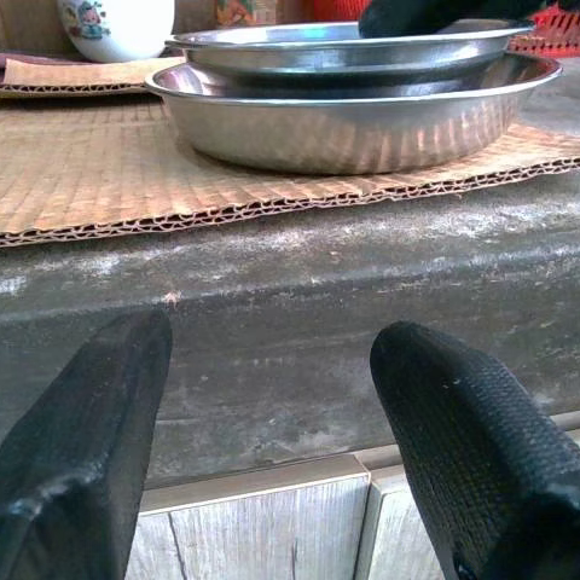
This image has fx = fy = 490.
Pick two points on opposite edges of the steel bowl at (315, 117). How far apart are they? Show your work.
Real span ~ 12.6 cm
Opposite edges: (175, 122), (517, 111)
Apparent span = sqrt((517 - 175)**2 + (122 - 111)**2) = 342 px
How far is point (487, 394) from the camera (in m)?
0.066
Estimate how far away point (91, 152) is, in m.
0.221
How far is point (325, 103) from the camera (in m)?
0.153
